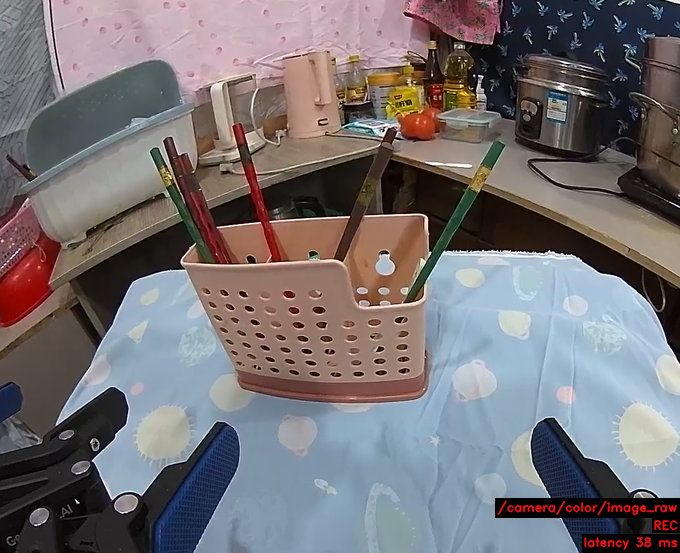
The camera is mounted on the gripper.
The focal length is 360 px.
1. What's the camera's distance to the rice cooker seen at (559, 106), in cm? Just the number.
69
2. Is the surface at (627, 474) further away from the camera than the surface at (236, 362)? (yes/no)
No.
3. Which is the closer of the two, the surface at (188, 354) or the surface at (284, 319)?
surface at (284, 319)
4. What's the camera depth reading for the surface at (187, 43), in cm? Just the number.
76
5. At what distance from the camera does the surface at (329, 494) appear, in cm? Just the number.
24
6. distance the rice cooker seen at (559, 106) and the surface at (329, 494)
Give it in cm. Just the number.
90
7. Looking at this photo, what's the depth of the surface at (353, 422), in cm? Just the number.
29
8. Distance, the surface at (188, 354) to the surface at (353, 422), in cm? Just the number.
22
